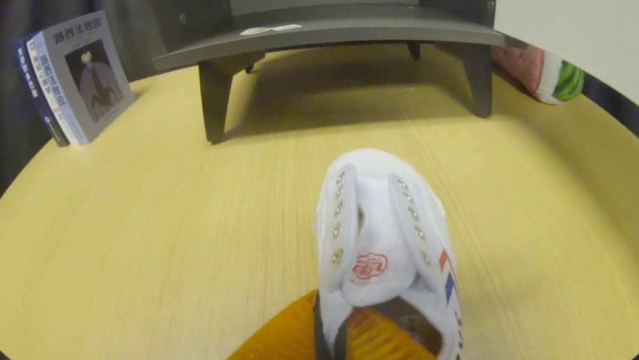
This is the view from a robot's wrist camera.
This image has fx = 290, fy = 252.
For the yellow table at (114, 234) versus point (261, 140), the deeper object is point (261, 140).
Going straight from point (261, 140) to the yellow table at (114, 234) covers twenty centimetres.
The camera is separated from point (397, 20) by twenty-six centimetres.
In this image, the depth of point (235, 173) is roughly twenty-eight centimetres.
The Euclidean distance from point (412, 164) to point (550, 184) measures fourteen centimetres.
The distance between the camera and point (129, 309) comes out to sixteen centimetres.
